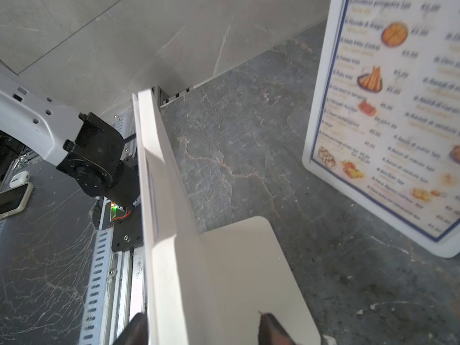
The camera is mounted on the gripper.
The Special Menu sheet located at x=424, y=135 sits 20.5 centimeters from the gripper's fingertips.
